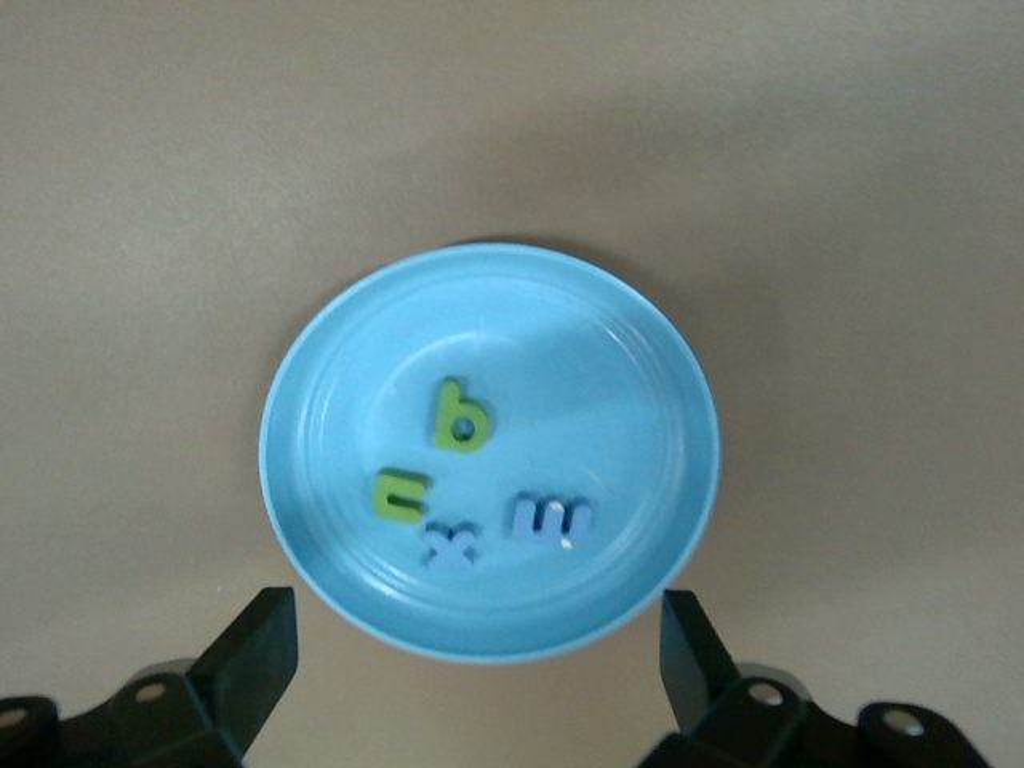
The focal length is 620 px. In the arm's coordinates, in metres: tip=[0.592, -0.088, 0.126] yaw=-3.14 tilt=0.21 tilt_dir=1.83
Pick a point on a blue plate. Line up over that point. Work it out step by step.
Blue plate: pixel (640, 384)
Where the gripper would land: (479, 453)
Gap right in the picture ≈ 0.074 m
Gap up in the picture ≈ 0.028 m
Picture right, in the arm's axes = (cos(yaw), sin(yaw)) = (cos(-3.14), sin(-3.14)) = (-1.000, -0.002)
Picture up, in the arm's axes = (-sin(yaw), cos(yaw)) = (0.002, -1.000)
Move = gap right · picture right + gap up · picture up = 0.074 · (-1.000, -0.002) + 0.028 · (0.002, -1.000) = (-0.074, -0.028) m
Goal = tip + move = (0.592, -0.088) + (-0.074, -0.028) = (0.518, -0.116) m
Length of the move = √((-0.074)² + (-0.028)²) = 0.079 m
Lined up to begin with (within 0.02 m)? 0.079 ≥ 0.02, so no
